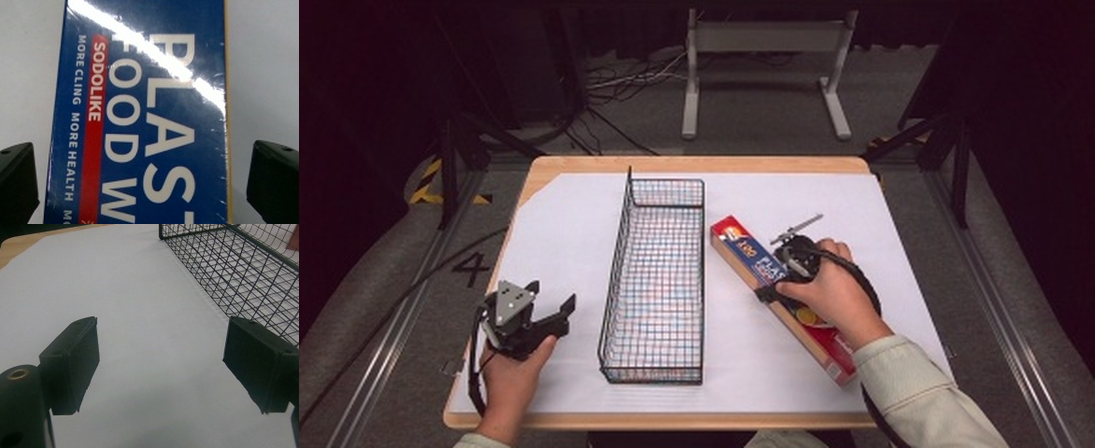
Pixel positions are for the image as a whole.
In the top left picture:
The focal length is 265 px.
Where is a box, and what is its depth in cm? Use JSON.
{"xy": [148, 141], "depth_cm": 7.3}
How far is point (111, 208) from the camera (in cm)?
7.1
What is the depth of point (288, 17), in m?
0.14
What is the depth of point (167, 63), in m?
0.08
